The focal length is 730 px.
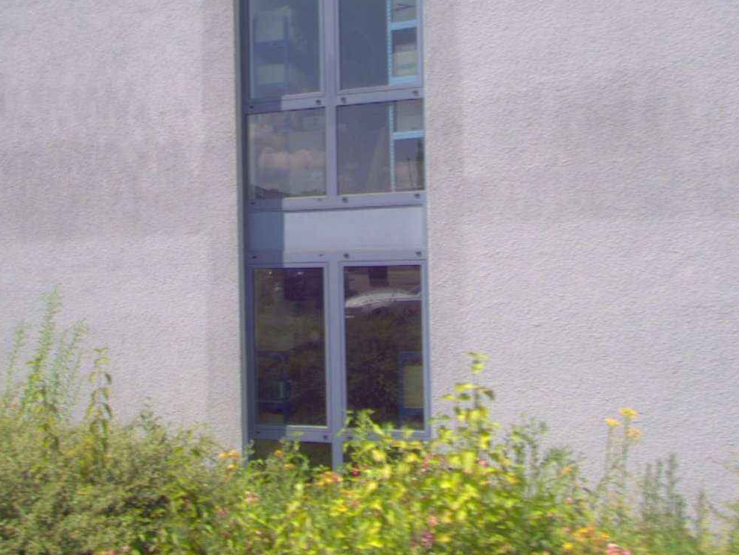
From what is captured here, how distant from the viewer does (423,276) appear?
700cm

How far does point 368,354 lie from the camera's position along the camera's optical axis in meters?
11.7

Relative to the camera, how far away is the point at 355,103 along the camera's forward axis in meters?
7.14

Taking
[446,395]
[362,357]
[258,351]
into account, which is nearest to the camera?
[446,395]

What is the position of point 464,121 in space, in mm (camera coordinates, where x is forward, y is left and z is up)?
(6784, -857, 1372)

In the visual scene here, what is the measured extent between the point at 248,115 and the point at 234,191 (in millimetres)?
771

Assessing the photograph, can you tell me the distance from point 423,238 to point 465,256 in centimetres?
45

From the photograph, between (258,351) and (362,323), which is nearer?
(258,351)

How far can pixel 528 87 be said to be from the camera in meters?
6.70

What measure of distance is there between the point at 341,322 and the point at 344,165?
1840 millimetres

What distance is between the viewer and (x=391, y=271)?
714 centimetres

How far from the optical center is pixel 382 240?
23.4 feet

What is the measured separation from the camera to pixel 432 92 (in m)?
6.84

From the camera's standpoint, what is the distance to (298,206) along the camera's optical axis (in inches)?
286

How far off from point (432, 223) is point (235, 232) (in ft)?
6.49

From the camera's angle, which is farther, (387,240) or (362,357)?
(362,357)

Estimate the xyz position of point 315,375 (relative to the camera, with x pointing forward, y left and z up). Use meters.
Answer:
(8.65, 0.65, -1.12)

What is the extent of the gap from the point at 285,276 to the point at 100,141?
266 centimetres

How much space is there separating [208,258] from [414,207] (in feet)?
7.01

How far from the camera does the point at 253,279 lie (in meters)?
7.42

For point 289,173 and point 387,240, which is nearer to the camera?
point 387,240

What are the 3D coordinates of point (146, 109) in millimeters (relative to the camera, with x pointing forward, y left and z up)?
(7468, 2352, 1700)

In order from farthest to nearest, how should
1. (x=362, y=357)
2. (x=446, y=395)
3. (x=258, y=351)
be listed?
(x=362, y=357) → (x=258, y=351) → (x=446, y=395)
